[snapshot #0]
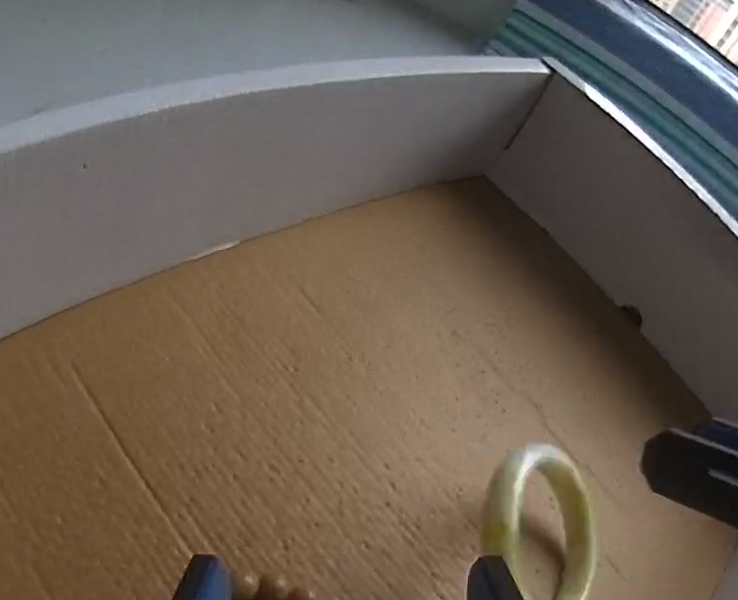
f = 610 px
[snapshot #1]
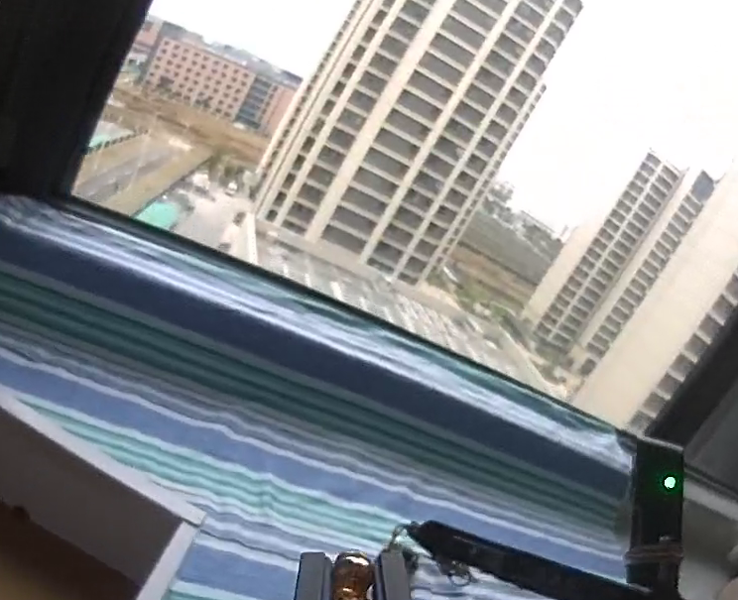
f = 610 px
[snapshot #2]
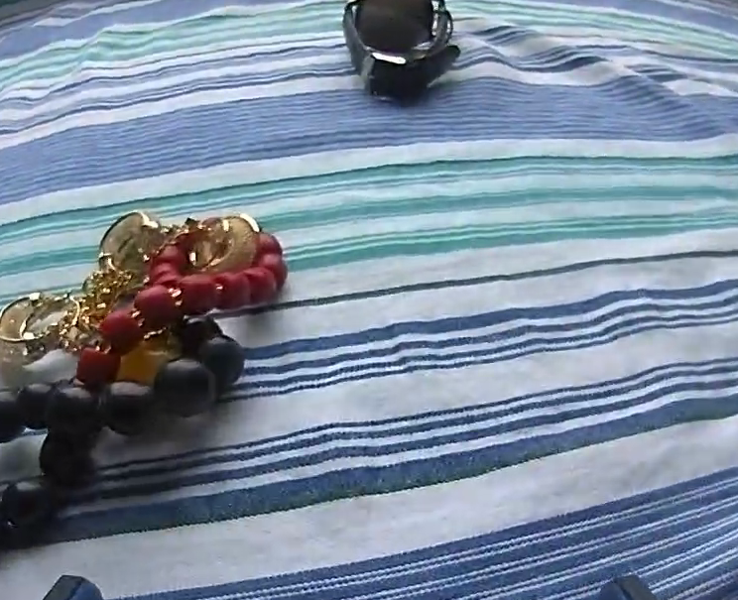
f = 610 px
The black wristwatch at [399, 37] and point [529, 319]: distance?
164 mm
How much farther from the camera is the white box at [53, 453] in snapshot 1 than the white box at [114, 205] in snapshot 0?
228 mm
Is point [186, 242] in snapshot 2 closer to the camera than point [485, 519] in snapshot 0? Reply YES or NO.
YES
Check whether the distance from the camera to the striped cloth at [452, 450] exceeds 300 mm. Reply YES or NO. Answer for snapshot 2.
NO
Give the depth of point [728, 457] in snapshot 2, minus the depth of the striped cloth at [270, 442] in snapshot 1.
-666 mm
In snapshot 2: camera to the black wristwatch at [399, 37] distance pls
262 mm
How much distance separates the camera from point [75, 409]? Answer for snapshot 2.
116 mm
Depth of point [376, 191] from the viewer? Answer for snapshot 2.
202 mm
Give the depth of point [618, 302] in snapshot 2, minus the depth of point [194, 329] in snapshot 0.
-94 mm
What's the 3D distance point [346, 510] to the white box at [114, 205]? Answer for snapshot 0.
150 mm
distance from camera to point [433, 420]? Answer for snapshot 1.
948 mm
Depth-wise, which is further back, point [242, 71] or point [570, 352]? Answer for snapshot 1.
point [570, 352]
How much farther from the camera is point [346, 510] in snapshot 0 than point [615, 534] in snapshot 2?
113 mm
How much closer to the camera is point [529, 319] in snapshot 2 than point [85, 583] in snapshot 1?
285 mm
